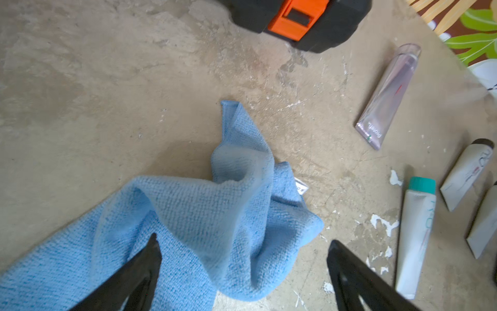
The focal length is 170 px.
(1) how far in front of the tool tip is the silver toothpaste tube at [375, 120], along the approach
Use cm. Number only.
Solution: 17.4
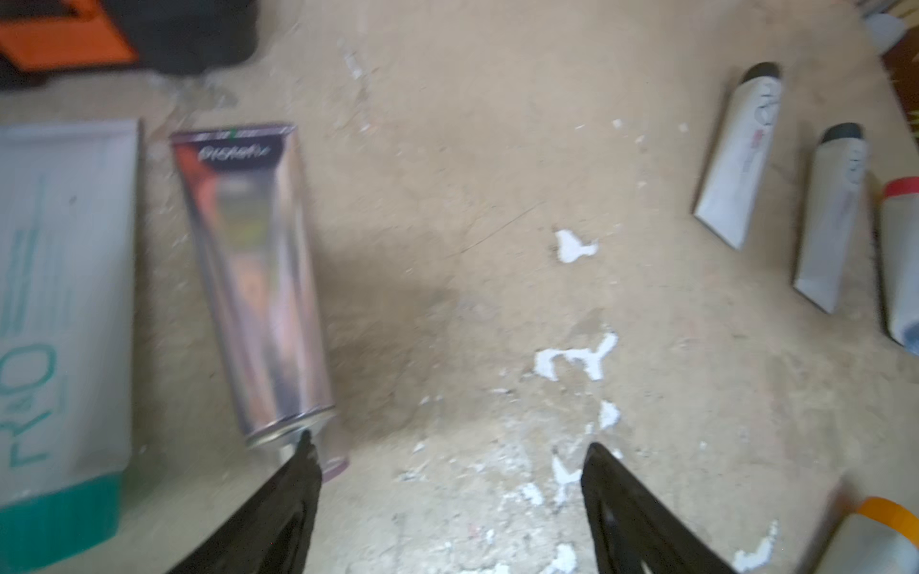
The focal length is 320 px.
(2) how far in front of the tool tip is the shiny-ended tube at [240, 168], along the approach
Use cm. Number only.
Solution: 9.5
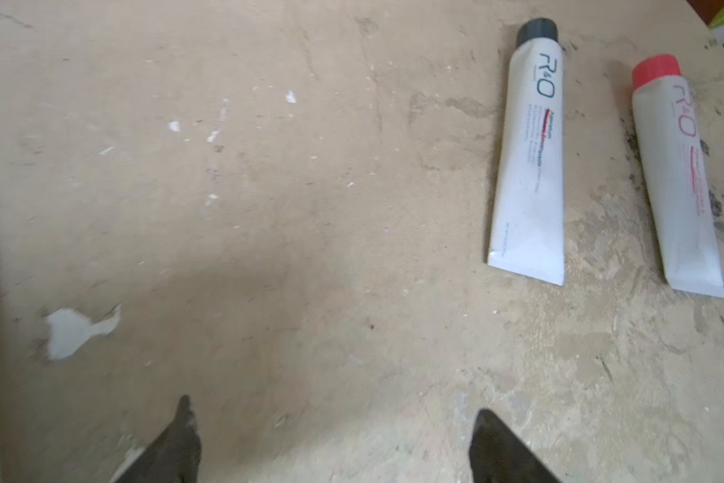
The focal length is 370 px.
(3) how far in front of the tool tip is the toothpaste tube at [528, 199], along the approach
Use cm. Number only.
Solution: 14.4
